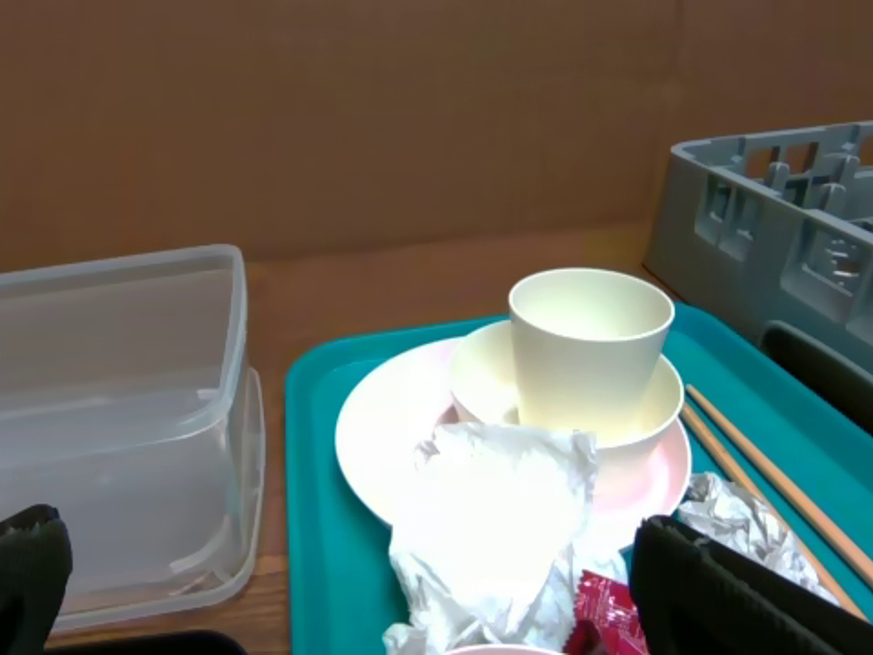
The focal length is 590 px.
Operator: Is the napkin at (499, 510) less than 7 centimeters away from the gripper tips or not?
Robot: No
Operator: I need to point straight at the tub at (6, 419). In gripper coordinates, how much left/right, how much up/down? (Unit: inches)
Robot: Left 9.5 inches, down 6.4 inches
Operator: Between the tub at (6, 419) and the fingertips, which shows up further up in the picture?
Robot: The tub at (6, 419)
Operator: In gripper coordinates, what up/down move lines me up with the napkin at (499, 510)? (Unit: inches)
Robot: Down 4.2 inches
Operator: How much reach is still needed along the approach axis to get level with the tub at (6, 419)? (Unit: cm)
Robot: 26.7 centimeters
